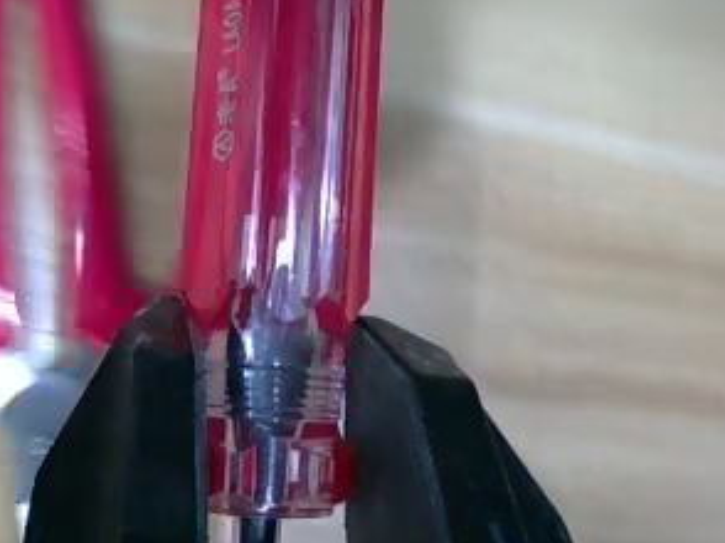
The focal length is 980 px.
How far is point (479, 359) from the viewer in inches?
7.54

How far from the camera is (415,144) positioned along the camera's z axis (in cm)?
19.8

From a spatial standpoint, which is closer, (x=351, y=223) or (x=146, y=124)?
(x=351, y=223)

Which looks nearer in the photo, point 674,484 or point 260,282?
point 260,282

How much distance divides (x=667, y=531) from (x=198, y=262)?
0.383 feet

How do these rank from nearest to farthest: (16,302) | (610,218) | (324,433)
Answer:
(324,433), (16,302), (610,218)

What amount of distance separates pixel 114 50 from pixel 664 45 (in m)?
0.119

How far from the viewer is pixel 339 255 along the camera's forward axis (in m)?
0.126

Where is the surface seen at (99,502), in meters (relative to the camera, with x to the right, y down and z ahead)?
(-0.024, 0.021, 0.086)

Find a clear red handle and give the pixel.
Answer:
(287, 141)

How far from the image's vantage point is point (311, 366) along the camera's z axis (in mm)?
121

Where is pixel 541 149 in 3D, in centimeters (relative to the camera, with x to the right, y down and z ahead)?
(3.5, -2.5, 20.7)

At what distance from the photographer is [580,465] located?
19.3 centimetres

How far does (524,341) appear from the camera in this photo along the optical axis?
19.5 centimetres

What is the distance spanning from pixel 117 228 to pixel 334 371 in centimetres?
6.5

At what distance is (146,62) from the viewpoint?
0.595 feet

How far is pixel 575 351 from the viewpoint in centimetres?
19.9
